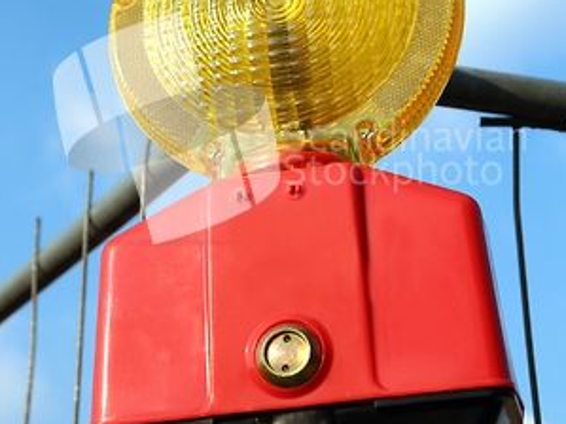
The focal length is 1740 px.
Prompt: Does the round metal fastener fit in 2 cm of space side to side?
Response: No

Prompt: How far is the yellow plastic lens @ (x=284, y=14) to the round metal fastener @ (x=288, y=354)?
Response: 19.6 cm

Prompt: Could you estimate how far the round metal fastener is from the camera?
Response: 87.2 cm

